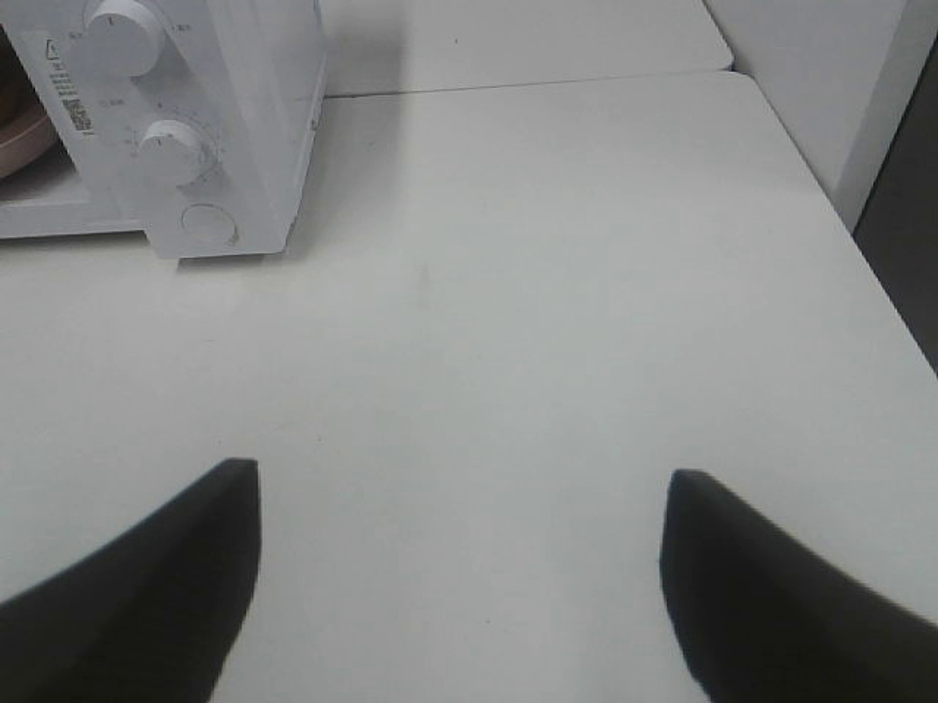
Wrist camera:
[request] In which horizontal direction must the blank white round button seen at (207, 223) be translated to be centred in the frame?
1: left
2: right
[reply] 2
[request] The direction from the blank white round button to the microwave seen at (173, 116) in the image: down or up?
1: up
2: down
[reply] 1
[request] jaws right of the microwave seen at (173, 116)?
1: Yes
2: No
[reply] 1
